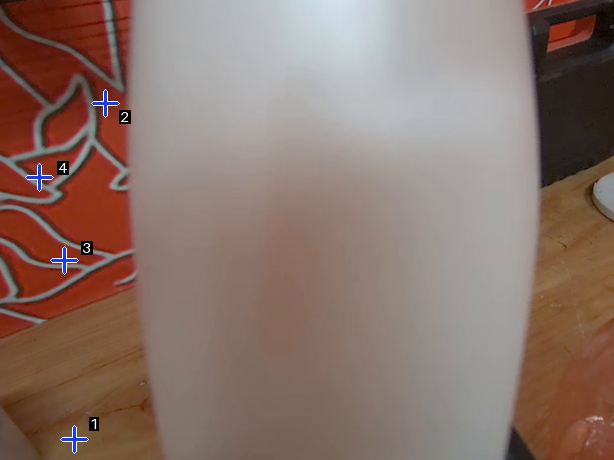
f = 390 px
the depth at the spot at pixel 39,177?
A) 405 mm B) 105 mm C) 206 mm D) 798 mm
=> A
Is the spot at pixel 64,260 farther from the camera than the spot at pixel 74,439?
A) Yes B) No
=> A
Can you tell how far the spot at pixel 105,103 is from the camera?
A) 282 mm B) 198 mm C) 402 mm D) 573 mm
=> C
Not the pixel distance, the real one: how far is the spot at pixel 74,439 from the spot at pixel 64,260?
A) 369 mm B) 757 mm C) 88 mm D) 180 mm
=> D
